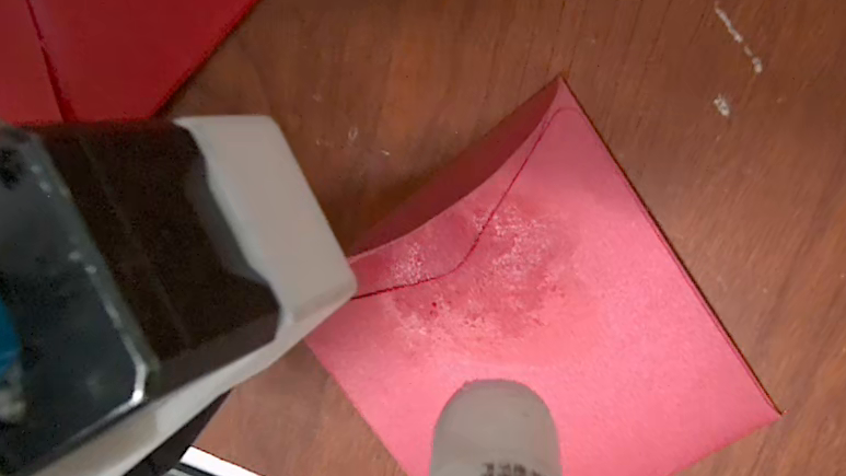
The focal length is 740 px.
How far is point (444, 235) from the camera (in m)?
0.209
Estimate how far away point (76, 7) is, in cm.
20.3
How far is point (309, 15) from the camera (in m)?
0.195
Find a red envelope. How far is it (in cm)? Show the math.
Location: (524, 277)
Edges: (379, 436), (670, 247)
Span in pixels = sqrt((670 - 379)^2 + (436 - 247)^2) = 347 px
Physical span ≈ 10.6 cm
Depth = focal length * physical span / span in pixels = 740 * 10.6 / 347 = 22.6 cm
